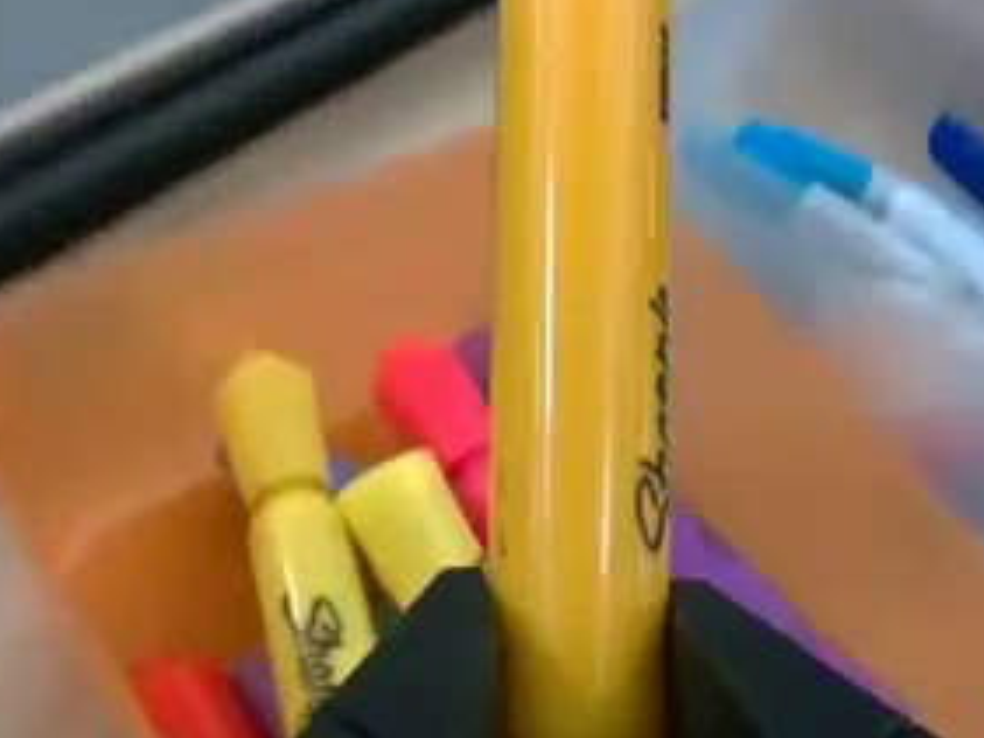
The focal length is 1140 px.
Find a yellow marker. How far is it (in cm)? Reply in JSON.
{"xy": [320, 634], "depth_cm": 17.8}
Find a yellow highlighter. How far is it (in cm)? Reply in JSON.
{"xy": [397, 508], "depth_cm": 18.9}
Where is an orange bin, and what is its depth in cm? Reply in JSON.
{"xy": [344, 267], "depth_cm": 21.7}
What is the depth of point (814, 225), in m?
0.302
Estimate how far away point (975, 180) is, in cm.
31.3
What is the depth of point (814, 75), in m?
0.341
